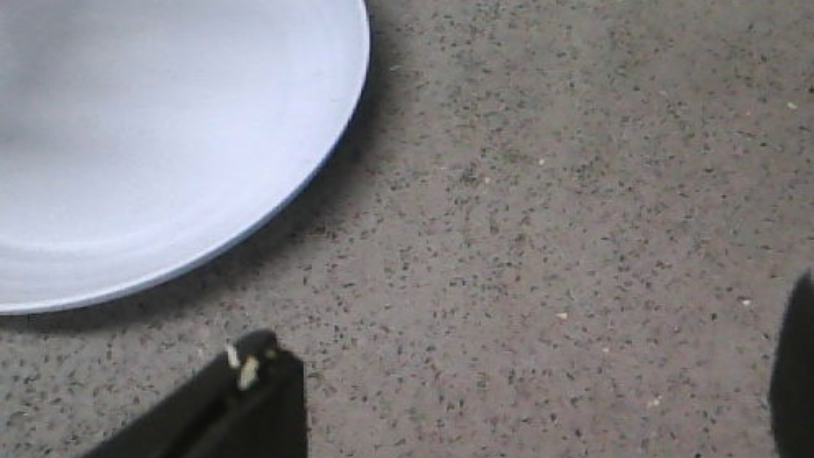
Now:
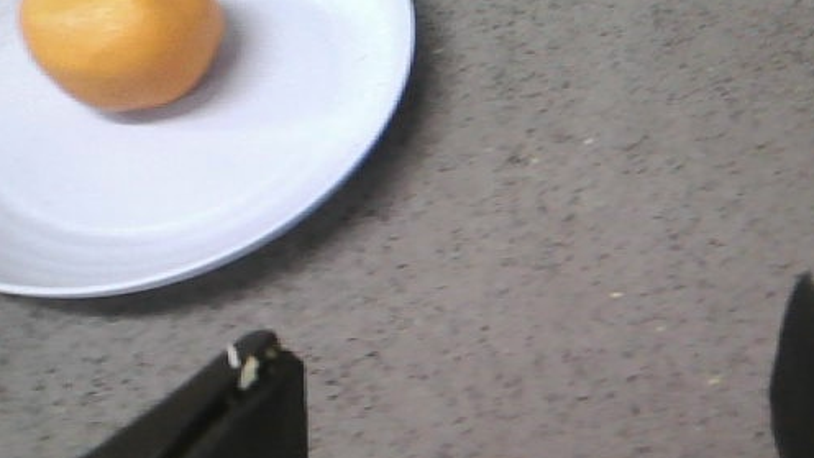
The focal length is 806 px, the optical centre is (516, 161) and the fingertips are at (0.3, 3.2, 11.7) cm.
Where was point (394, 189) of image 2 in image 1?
[345, 206]
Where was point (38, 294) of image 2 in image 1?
out of view
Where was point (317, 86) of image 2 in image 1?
[269, 100]
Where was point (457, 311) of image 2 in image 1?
[402, 331]
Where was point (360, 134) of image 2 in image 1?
[311, 150]
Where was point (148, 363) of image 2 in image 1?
[81, 382]
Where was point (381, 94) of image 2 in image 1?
[334, 110]
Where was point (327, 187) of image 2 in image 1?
[275, 204]
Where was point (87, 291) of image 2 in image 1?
[21, 307]
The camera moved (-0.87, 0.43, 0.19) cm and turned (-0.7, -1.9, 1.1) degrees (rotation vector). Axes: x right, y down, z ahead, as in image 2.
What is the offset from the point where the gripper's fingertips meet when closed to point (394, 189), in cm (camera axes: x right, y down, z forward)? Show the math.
In image 1: (345, 206)
Lens distortion: small
Corrected for the turn = (345, 206) rotated by (0.7, 1.9, -1.1) degrees = (374, 199)
Disparity in x = 374 - 394 = -20 px
Pixels from centre = 374 - 516 = -142 px
Depth = (focal length * move right - pixels from centre * move ahead) / disparity = (806 * (-0.87) - (-142) * 0.19) / (-20) = (-701.22 - (-26.98)) / (-20) = -674.24 / (-20) = 33.7 cm
Right of the camera = (x - centre x) * depth / focal length = (394 - 516) * 33.7 / 806 = -5.1 cm
Down from the camera = (y - centre y) * depth / focal length = (189 - 161) * 33.7 / 806 = 1.2 cm
Offset = (right, down, depth) - fingertips = (-5.1, 1.2, 33.7) - (0.3, 3.2, 11.7) = (-5.4, -2.0, 22.0) cm
Between the fingers? no
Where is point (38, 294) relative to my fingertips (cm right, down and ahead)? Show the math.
In image 1: out of view, so can't triangulate
Depth: about 27.7 cm
Right of the camera: about -16.2 cm
Down from the camera: about 4.5 cm
Offset = (right, down, depth) - fingertips = (-16.2, 4.5, 27.7) - (0.3, 3.2, 11.7) = (-16.5, 1.3, 16.0) cm
Between the fingers? no
